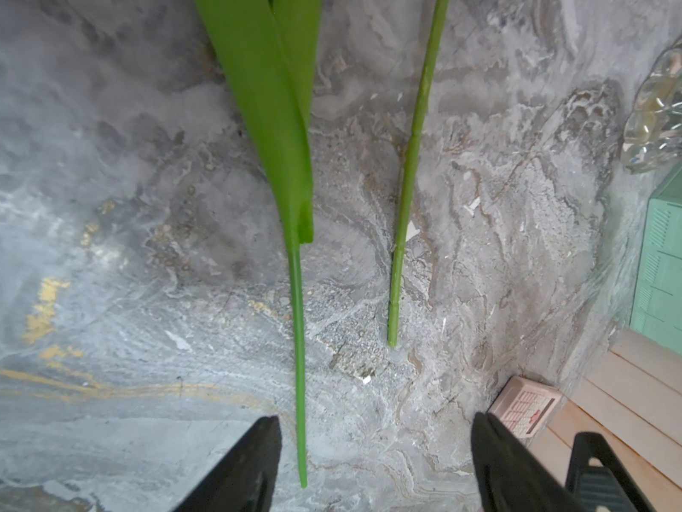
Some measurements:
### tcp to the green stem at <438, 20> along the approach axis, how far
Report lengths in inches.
3.0 in

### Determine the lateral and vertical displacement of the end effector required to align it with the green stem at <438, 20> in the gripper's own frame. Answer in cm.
right by 2.4 cm, then up by 11.6 cm

